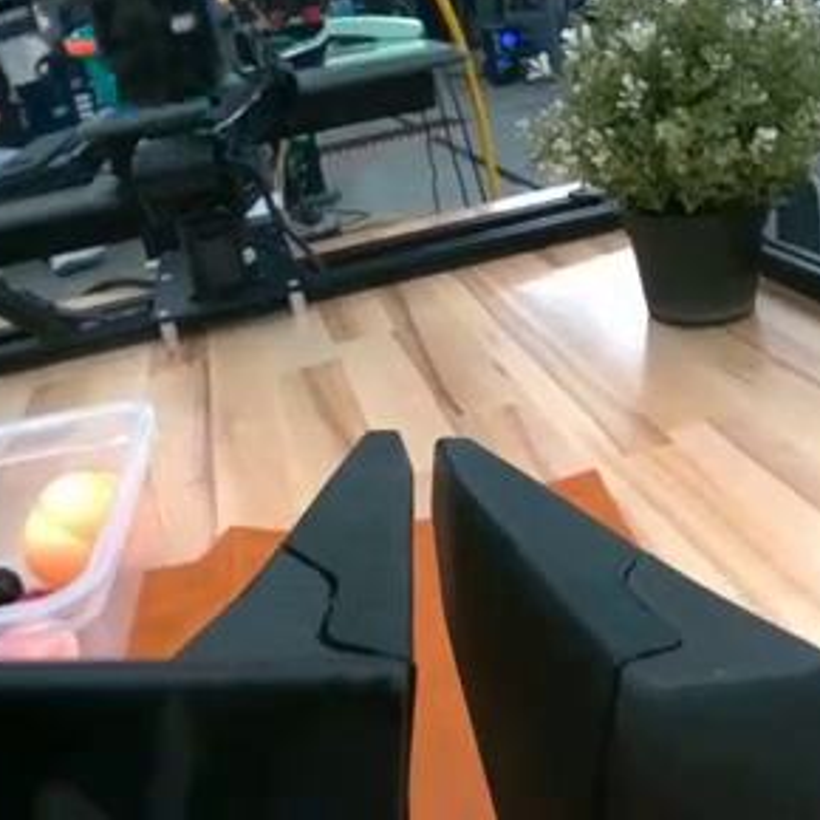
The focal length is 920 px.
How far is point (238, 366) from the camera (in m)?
0.675
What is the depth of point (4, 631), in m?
0.319
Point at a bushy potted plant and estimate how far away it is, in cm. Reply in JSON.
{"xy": [705, 111], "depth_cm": 48.1}
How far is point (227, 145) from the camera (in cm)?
71.0
